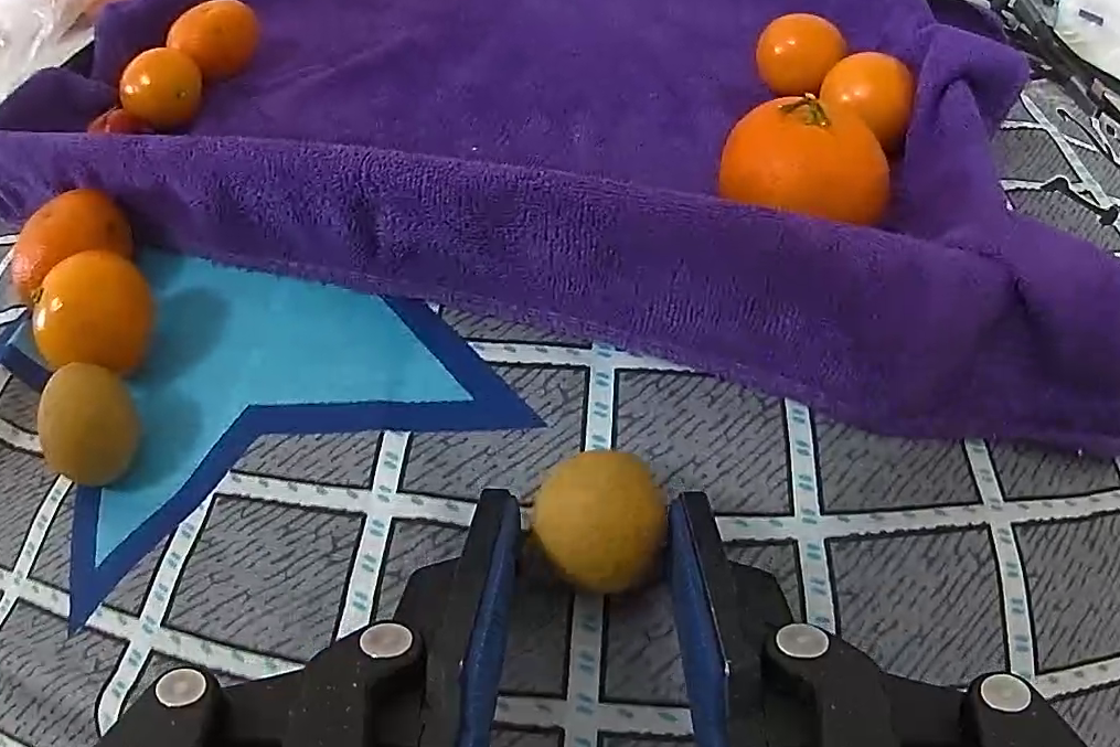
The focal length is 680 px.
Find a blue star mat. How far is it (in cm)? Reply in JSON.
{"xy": [294, 351], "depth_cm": 15.1}
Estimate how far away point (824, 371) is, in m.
0.135
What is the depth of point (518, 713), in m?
0.101
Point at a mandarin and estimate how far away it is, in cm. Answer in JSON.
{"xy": [92, 312], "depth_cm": 12.7}
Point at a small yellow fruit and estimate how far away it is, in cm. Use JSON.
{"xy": [599, 535], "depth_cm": 10.5}
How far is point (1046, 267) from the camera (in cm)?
11.8
